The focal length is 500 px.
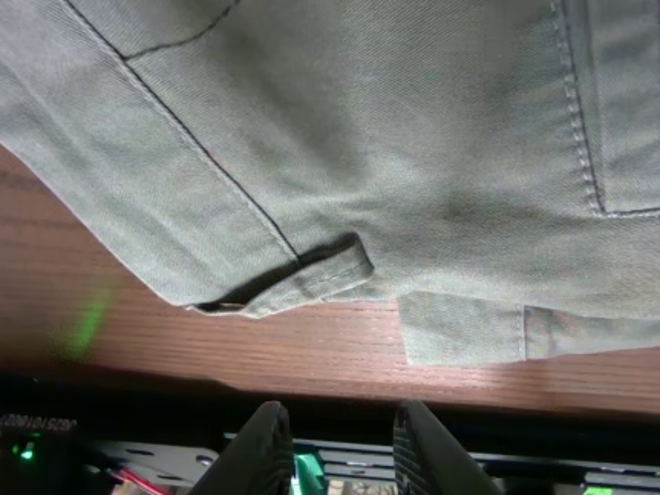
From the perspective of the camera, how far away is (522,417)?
0.23 m

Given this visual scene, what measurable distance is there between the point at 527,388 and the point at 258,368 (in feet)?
0.39

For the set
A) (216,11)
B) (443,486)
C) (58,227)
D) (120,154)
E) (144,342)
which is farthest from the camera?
(144,342)

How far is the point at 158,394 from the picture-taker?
263mm

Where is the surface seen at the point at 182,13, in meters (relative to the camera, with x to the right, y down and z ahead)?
(-0.029, -0.047, 0.100)

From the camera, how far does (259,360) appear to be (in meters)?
0.22

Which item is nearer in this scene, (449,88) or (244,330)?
(449,88)

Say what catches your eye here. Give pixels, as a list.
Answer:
- shorts [460,127]

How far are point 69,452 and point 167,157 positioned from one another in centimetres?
20.5

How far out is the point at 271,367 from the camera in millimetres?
224

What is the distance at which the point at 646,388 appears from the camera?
195mm

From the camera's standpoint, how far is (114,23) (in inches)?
4.03

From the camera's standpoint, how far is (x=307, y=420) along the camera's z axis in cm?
24.3

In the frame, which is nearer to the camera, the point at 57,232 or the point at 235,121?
the point at 235,121

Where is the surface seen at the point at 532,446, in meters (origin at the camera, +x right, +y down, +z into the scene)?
(0.091, 0.090, 0.220)

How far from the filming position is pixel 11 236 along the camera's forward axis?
0.17m

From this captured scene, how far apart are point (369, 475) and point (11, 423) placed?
0.612 feet

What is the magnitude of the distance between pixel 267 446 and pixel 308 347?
0.13 meters
